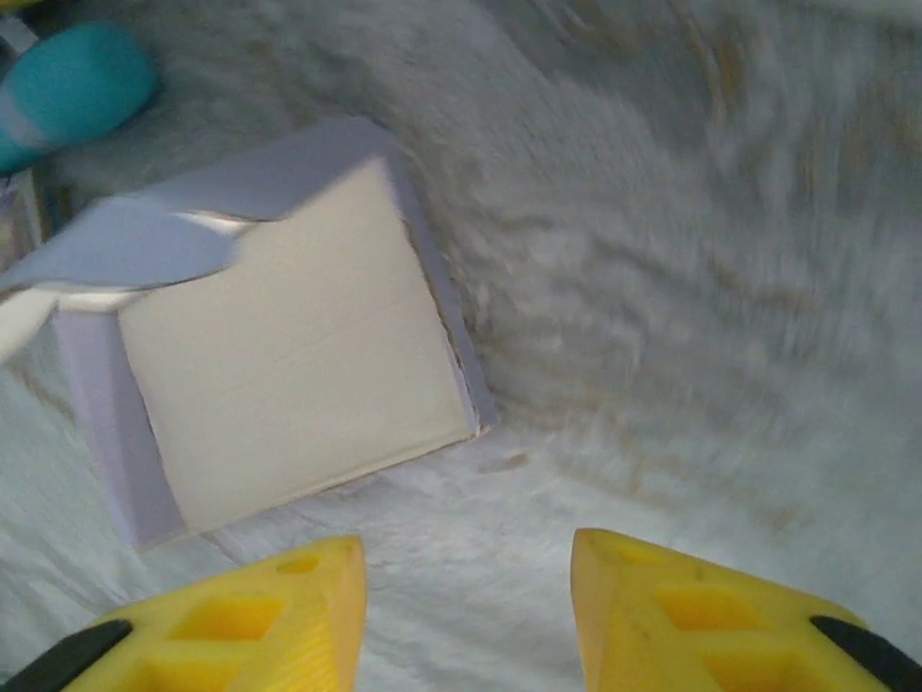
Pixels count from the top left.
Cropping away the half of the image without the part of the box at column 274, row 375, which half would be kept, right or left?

left

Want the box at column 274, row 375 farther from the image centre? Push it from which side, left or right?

right

